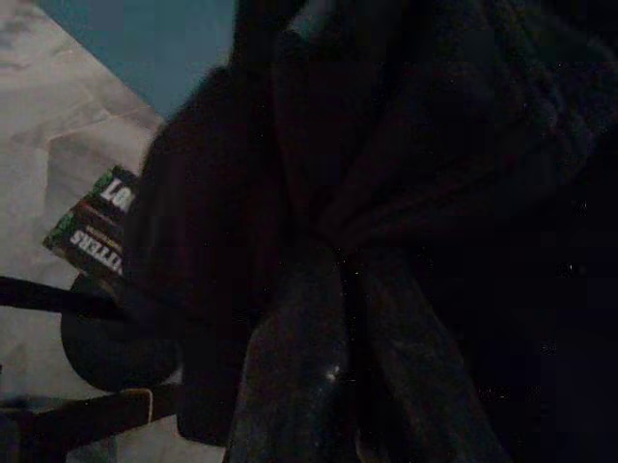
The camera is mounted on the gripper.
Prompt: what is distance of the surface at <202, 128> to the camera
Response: about 8.4 cm

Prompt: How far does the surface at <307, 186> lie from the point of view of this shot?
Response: about 8.3 cm

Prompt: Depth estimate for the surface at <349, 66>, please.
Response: about 7.4 cm

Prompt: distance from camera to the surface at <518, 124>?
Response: about 7.3 cm

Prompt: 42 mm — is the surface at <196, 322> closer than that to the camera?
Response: no

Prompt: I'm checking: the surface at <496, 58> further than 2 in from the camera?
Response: yes

